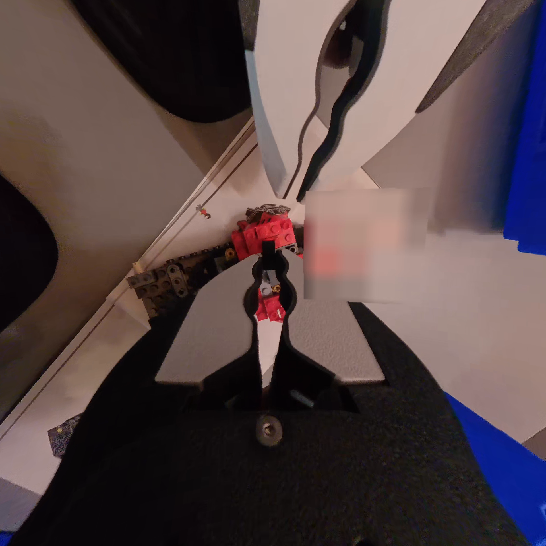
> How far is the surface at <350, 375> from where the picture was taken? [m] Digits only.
0.064
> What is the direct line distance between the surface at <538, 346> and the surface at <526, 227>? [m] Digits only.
0.159
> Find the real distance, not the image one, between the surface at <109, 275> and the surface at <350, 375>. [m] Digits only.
0.173
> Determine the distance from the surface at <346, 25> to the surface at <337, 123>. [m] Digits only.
0.041
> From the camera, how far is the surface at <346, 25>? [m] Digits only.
0.090
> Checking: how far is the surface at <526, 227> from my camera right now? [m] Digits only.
0.153
